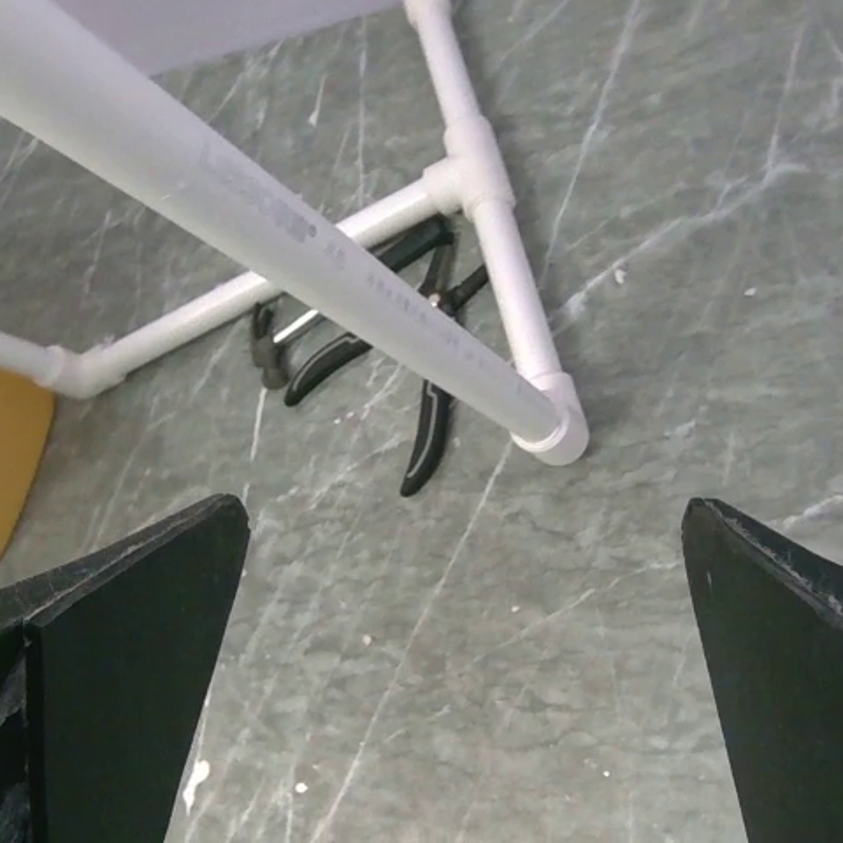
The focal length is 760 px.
Operator: If you kept only the pixel columns with index above width / 2, would the white pipe at (6,48) still be visible?
Robot: no
Operator: In a depth map where nearer surfaces are rendered brighter, which of the pliers at (311,369) or the white pipe at (6,48) would appear brighter?
Robot: the white pipe
Operator: If a gradient fades the image to black at its bottom edge, which of the white pipe at (6,48) or the pliers at (311,369) would be dimmed more?
Robot: the pliers
